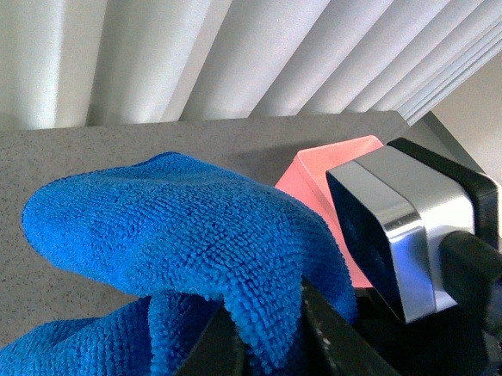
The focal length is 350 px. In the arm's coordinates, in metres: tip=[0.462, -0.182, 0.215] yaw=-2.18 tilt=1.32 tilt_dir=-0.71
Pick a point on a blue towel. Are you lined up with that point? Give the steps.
Blue towel: at (185, 234)
Going straight down, the gripper lands at: (263, 284)
Offset right in the picture: about -0.028 m
Offset up in the picture: about 0.001 m
Picture right, in the arm's axes = (cos(yaw), sin(yaw)) = (cos(-2.18), sin(-2.18)) = (-0.572, -0.820)
Picture up, in the arm's axes = (-sin(yaw), cos(yaw)) = (0.820, -0.572)
Move = offset right * picture right + offset up * picture up = -0.028 * (-0.572, -0.820) + 0.001 * (0.820, -0.572) = (0.017, 0.022) m
New position = tip + move = (0.462, -0.182) + (0.017, 0.022) = (0.479, -0.160) m
Distance to move = sqrt(0.017^2 + 0.022^2) = 0.028 m
Lined up (within 0.02 m)? 0.028 >= 0.02, so no
